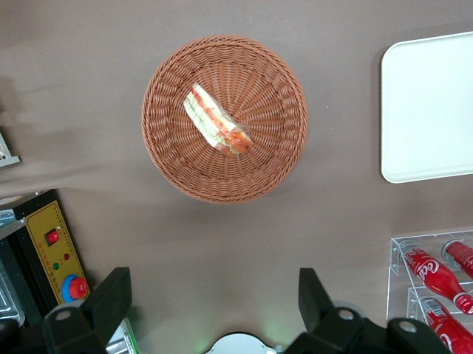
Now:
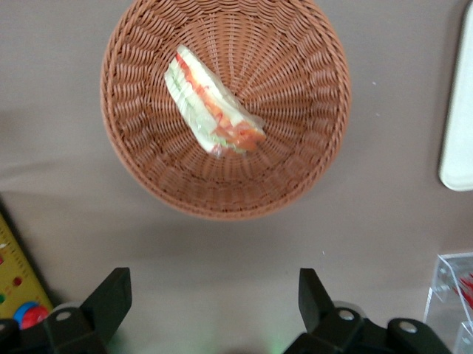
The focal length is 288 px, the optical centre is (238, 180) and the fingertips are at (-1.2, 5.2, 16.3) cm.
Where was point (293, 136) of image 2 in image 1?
[272, 144]
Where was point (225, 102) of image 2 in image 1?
[224, 117]
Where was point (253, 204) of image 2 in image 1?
[244, 192]
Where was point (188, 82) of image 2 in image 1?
[200, 106]
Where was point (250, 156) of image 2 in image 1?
[242, 158]
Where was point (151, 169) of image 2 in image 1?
[173, 167]
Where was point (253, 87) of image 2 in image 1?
[243, 110]
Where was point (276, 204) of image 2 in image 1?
[260, 191]
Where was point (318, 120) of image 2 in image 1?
[289, 132]
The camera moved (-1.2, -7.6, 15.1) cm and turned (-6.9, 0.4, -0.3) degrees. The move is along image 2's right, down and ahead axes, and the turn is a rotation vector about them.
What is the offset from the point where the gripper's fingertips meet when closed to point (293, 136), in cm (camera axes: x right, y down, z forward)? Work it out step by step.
Same point in image 1: (272, 144)
Lens distortion: small
Corrected for the turn = (272, 144) rotated by (6.9, -0.4, 0.3) degrees = (271, 108)
Shift in y = 108 − 136 = -28 px
Pixels from centre = 108 − 180 = -72 px
Depth = (focal length × move down − pixels from centre × move ahead) ÷ shift = (288 × (-7.6) − (-72) × 15.1) ÷ (-28) = (-2188.8 − (-1087.2)) ÷ (-28) = -1101.6 ÷ (-28) = 39.3 cm
Right of the camera = (x − centre x) × depth ÷ focal length = (293 − 238) × 39.3 ÷ 288 = 7.5 cm
Down from the camera = (y − centre y) × depth ÷ focal length = (136 − 180) × 39.3 ÷ 288 = -6.0 cm
From the fingertips = (right, down, depth) − fingertips = (7.5, -6.0, 39.3) − (-1.2, 5.2, 16.3) = (8.7, -11.2, 23.0) cm
Is that point where the fingertips would close? no
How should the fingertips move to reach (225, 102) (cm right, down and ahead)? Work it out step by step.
Same point in image 1: (224, 117)
Lens distortion: small
Corrected for the turn = (224, 117) rotated by (6.9, -0.4, 0.3) degrees = (222, 79)
Shift in y = 79 − 102 = -23 px
Pixels from centre = 79 − 180 = -101 px
Depth = (focal length × move down − pixels from centre × move ahead) ÷ shift = (288 × (-7.6) − (-101) × 15.1) ÷ (-23) = (-2188.8 − (-1525.1)) ÷ (-23) = -663.7 ÷ (-23) = 28.9 cm
Right of the camera = (x − centre x) × depth ÷ focal length = (225 − 238) × 28.9 ÷ 288 = -1.3 cm
Down from the camera = (y − centre y) × depth ÷ focal length = (102 − 180) × 28.9 ÷ 288 = -7.8 cm
From the fingertips = (right, down, depth) − fingertips = (-1.3, -7.8, 28.9) − (-1.2, 5.2, 16.3) = (-0.1, -13.0, 12.6) cm
Is that point where the fingertips would close? no
